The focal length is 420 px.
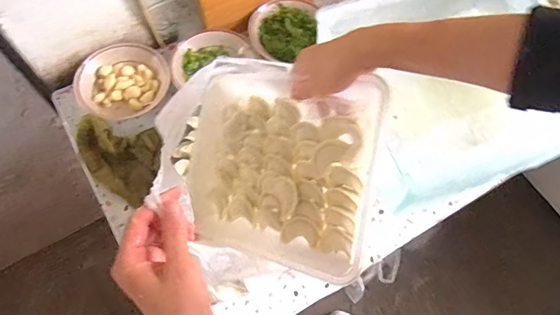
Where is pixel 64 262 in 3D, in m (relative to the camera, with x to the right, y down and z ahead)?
(-0.726, 0.355, 1.431)

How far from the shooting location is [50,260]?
140.8 centimetres

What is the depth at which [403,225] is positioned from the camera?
0.744 m

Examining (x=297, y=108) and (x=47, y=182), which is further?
(x=47, y=182)

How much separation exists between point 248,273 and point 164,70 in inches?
19.31

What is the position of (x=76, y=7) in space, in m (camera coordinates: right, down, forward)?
(-0.343, -0.253, 0.721)

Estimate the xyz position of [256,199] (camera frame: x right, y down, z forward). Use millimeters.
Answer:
(-31, 57, 573)

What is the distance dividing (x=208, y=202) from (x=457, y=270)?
46.27 inches

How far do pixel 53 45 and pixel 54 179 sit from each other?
3.408 feet

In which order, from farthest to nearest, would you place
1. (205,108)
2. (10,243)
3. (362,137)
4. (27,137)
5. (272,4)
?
(27,137) → (10,243) → (272,4) → (205,108) → (362,137)

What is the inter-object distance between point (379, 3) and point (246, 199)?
409 mm

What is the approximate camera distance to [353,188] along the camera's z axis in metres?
0.477

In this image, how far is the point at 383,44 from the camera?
0.416 m

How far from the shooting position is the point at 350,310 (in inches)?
55.59

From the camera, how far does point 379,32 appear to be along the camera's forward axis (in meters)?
0.411

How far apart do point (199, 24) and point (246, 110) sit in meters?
0.347

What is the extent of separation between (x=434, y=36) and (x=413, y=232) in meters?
0.433

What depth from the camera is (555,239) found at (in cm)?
147.9

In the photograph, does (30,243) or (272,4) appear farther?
(30,243)

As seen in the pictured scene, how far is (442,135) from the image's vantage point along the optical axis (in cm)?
76.3

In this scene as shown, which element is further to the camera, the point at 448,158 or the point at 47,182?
the point at 47,182

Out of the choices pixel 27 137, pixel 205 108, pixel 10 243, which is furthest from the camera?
pixel 27 137

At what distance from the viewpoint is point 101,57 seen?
811 millimetres
